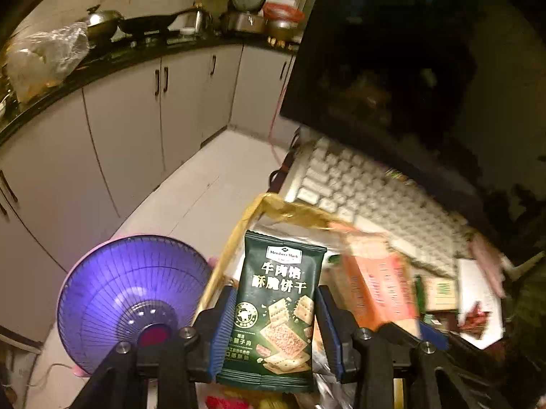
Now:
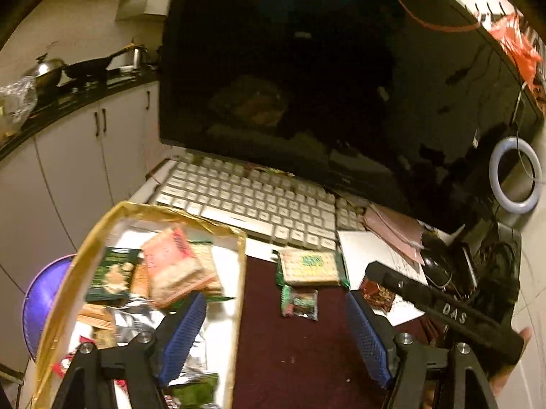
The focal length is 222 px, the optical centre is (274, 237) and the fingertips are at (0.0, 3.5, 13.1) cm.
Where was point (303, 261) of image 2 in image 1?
[438, 288]
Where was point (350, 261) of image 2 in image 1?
[464, 291]
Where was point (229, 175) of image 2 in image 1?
[371, 179]
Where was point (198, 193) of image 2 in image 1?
[346, 195]
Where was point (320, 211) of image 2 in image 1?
[443, 235]
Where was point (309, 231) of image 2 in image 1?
[437, 255]
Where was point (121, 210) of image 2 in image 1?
[260, 205]
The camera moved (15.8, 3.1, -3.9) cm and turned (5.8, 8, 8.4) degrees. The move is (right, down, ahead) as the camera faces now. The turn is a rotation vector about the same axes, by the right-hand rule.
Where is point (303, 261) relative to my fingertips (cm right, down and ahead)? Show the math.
Match in image 1: (438, 288)
Lens distortion: too large to triangulate
Estimated depth ≈ 29.3 cm
Right of the camera = (x − centre x) × depth / focal length = (303 − 274) × 29.3 / 222 = 3.8 cm
Down from the camera = (y − centre y) × depth / focal length = (261 − 237) × 29.3 / 222 = 3.2 cm
Offset = (right, down, depth) − fingertips = (3.8, 3.2, 29.3) − (0.0, 3.5, 13.1) = (3.8, -0.3, 16.2) cm
Would closing now pinch that exact spot? no
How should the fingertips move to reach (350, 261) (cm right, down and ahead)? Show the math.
Match in image 1: (464, 291)
Lens distortion: too large to triangulate
Estimated depth ≈ 31.7 cm
Right of the camera ≈ 11.4 cm
Down from the camera ≈ 3.7 cm
Offset = (right, down, depth) − fingertips = (11.4, 3.7, 31.7) − (0.0, 3.5, 13.1) = (11.4, 0.2, 18.6) cm
Would closing now pinch that exact spot? no
